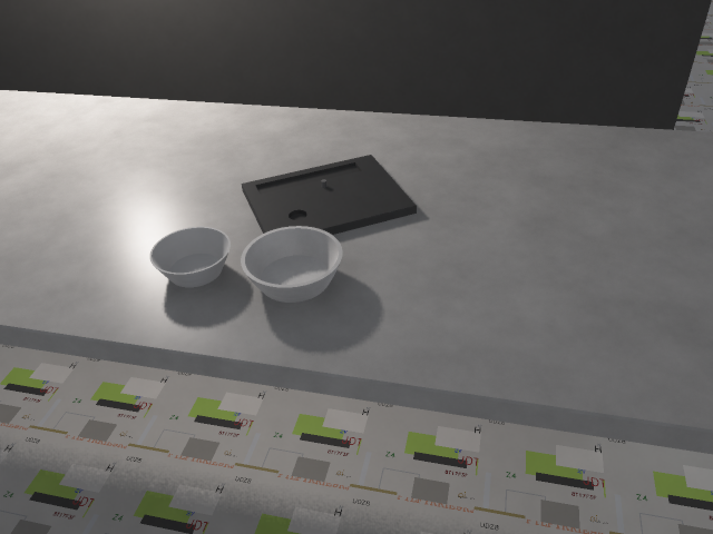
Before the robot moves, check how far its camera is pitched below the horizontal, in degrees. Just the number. 38
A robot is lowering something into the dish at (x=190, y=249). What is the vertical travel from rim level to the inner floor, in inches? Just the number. 1.1
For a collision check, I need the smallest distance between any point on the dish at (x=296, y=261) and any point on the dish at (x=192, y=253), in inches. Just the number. 0.7
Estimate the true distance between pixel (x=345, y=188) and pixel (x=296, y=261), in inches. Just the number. 5.9
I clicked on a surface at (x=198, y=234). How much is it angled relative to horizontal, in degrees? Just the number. 65
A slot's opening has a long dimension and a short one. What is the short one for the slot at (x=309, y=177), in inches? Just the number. 1.0
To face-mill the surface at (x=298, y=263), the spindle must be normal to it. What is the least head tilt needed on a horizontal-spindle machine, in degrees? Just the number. 90
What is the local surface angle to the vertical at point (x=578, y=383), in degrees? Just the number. 90
